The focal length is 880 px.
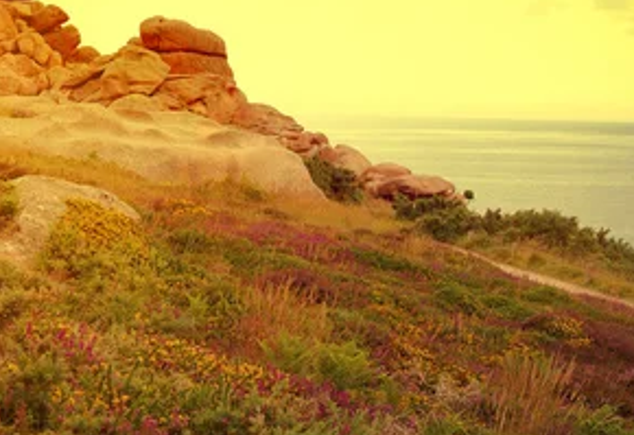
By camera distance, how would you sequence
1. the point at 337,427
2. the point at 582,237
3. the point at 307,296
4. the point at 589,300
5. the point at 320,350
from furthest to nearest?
1. the point at 582,237
2. the point at 589,300
3. the point at 307,296
4. the point at 320,350
5. the point at 337,427

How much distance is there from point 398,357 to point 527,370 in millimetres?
1840

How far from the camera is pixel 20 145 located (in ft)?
93.3

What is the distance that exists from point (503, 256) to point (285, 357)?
26778mm

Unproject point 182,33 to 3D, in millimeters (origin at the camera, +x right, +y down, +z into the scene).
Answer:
(-8346, -11403, 54041)

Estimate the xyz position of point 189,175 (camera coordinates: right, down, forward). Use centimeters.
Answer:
(-465, -152, 3197)

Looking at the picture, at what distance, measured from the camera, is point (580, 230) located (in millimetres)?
46299

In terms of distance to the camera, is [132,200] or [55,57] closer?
[132,200]

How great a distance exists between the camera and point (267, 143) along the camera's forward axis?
4040 centimetres

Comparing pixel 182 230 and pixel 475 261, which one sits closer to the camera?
pixel 182 230

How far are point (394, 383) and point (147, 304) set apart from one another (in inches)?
123

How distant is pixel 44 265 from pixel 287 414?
6.15m

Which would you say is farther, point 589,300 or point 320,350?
point 589,300

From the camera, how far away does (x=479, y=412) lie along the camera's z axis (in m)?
10.2

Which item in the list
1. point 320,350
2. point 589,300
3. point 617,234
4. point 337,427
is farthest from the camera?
point 617,234

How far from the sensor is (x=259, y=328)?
434 inches

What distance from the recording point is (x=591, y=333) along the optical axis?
18056 mm

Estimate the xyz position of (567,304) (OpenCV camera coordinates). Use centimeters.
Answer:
(598, 207, 2120)

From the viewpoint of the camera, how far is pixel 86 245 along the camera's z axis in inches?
500

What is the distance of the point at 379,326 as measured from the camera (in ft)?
43.0

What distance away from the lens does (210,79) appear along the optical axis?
5289cm

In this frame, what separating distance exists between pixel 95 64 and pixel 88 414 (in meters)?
47.9

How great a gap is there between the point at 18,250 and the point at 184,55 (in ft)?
140
